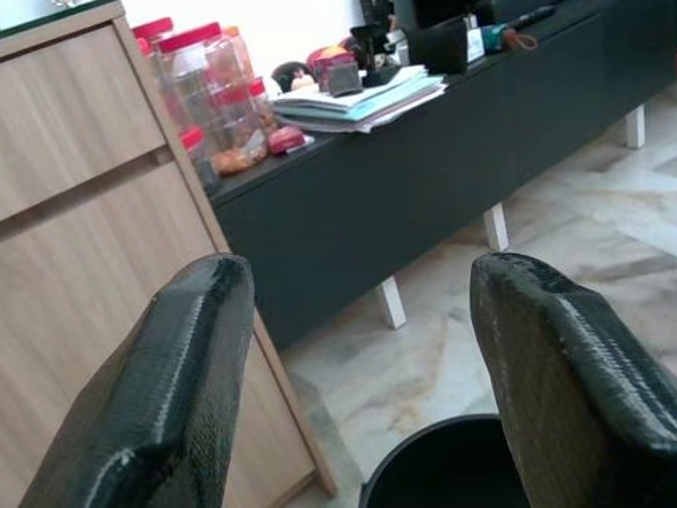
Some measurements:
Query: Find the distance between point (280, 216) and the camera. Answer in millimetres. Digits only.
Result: 965
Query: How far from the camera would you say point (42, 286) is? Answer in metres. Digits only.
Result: 0.640
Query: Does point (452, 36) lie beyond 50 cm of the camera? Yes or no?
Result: Yes.
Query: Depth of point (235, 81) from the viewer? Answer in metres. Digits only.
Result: 0.974
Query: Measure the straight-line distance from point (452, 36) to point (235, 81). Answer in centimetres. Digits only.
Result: 46.9
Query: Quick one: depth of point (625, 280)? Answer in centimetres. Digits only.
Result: 126.6
